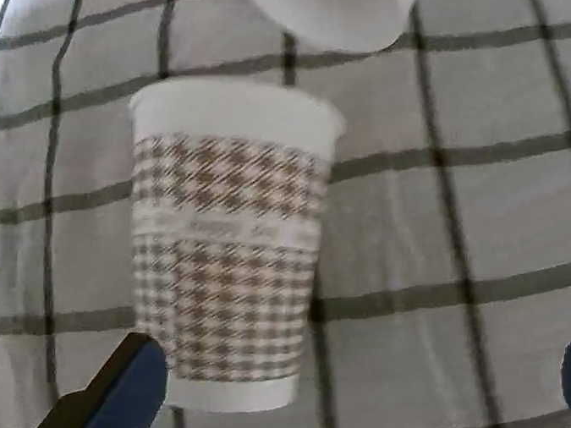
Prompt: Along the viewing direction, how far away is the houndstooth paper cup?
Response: 13.8 cm

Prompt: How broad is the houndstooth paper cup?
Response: 5.7 cm

